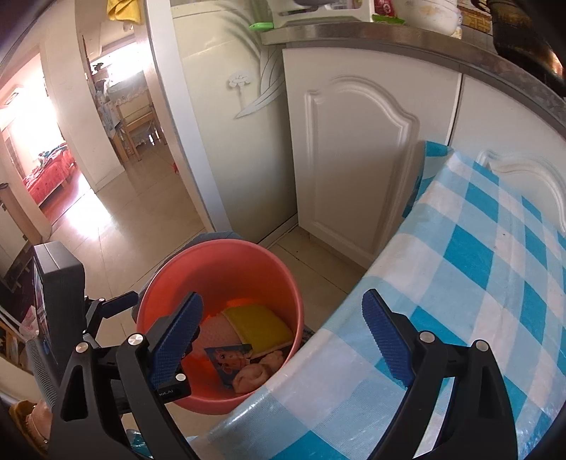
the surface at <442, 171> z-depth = 0.231 metres
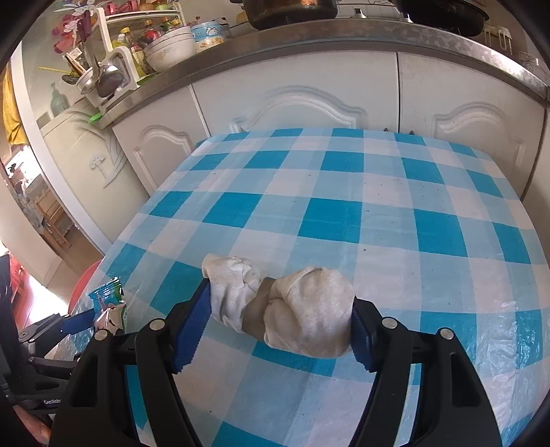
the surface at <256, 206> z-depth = 0.237 metres
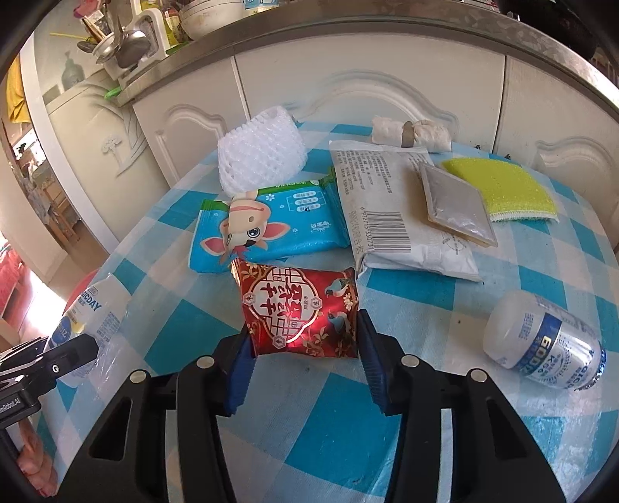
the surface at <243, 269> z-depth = 0.114 metres
